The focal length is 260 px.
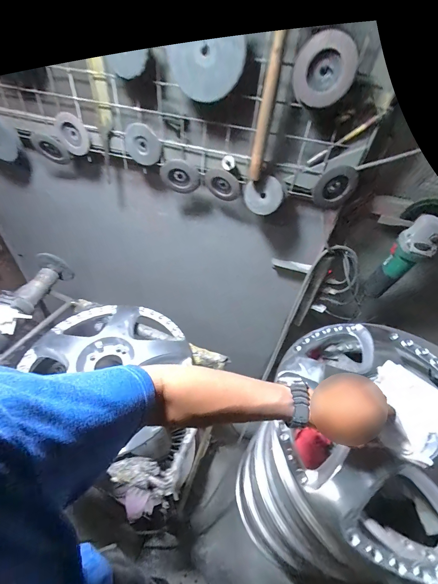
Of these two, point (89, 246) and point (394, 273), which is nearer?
point (394, 273)

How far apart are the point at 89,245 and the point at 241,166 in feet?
2.589

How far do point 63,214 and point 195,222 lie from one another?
1.908 ft

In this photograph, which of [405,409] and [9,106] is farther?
[9,106]

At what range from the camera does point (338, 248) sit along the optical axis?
681mm

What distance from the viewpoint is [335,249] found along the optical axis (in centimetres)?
68.4

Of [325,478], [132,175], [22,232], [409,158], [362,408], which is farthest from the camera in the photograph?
[22,232]

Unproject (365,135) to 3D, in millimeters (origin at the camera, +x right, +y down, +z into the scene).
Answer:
(289, -309, 508)

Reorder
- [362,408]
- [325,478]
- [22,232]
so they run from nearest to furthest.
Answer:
[362,408]
[325,478]
[22,232]

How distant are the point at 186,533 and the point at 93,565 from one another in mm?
801

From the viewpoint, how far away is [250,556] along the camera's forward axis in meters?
0.945

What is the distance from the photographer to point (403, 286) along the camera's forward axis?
77.3 cm

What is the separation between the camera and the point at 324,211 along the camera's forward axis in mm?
622

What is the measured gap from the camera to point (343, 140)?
1.738ft

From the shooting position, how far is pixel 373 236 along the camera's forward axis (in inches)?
28.12

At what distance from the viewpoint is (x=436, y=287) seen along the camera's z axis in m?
0.733

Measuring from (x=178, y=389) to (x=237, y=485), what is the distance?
1040mm

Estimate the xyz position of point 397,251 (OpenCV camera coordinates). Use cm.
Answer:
(42.1, -9.5, 60.8)

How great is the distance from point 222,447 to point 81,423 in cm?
117.5

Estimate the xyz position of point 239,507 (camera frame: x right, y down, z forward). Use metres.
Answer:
(0.082, 0.872, 1.046)

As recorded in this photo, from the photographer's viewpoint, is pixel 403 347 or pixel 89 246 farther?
pixel 89 246

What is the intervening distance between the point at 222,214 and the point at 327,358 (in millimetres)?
486

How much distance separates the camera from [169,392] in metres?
0.320
